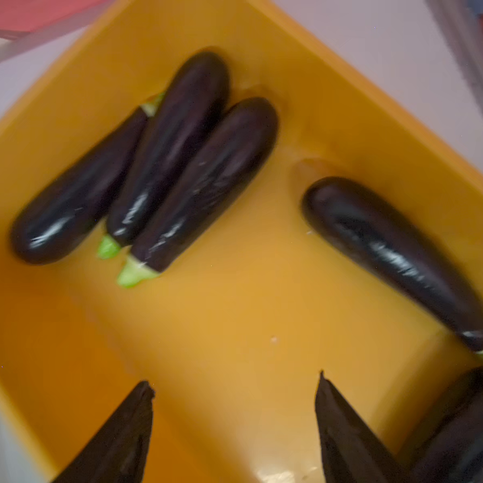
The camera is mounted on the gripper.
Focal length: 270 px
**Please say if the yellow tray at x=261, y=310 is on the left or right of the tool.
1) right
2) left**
1

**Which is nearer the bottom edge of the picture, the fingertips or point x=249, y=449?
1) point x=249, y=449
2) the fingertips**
1

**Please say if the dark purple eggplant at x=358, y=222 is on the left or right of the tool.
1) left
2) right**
2

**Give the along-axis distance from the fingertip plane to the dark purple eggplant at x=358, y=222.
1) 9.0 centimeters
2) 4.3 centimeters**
1

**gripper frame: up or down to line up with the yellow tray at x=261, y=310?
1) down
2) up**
1

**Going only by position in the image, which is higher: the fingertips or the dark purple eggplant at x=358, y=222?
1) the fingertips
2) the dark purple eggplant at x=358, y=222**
2

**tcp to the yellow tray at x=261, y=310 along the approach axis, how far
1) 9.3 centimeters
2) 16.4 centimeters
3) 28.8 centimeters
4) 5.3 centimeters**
1

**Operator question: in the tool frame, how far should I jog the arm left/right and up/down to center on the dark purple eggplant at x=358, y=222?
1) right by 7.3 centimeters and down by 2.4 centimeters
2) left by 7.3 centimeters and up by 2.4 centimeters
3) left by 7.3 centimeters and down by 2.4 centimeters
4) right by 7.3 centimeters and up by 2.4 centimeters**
4

